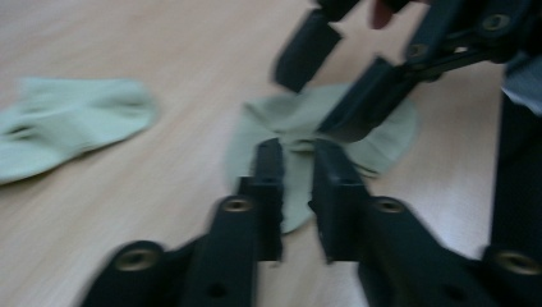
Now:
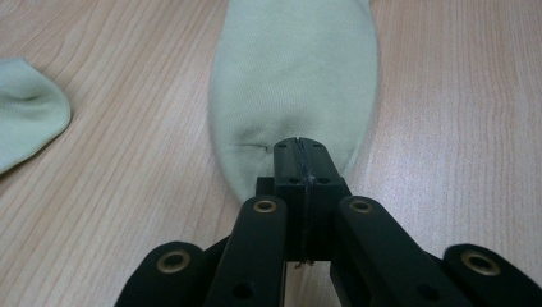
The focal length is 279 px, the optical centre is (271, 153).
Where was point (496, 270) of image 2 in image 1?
on the gripper
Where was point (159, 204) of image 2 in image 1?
[200, 187]
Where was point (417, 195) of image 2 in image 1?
hidden
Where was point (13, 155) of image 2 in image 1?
[113, 138]
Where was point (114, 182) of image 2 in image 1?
[173, 168]
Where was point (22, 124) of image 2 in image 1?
[122, 120]
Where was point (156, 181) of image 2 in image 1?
[202, 172]
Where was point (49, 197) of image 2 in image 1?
[128, 169]
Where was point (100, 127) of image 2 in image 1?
[171, 131]
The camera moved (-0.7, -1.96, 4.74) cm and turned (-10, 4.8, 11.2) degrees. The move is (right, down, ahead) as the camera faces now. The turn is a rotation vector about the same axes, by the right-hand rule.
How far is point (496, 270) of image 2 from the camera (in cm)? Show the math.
In image 1: it moves with the camera, so can't triangulate
Estimated depth: about 5.4 cm
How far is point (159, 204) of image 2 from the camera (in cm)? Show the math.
In image 1: (200, 187)
Lens distortion: small
Without the rotation = (200, 187) rotated by (10, -4.8, -11.2) degrees = (179, 154)
Shift in y = 154 - 204 = -50 px
Pixels from centre = 154 - 153 = 1 px
Depth = (focal length * move down - pixels from centre * move ahead) / shift = (279 * (-1.96) - 1 * 4.74) / (-50) = (-546.84 - 4.74) / (-50) = -551.58 / (-50) = 11.0 cm
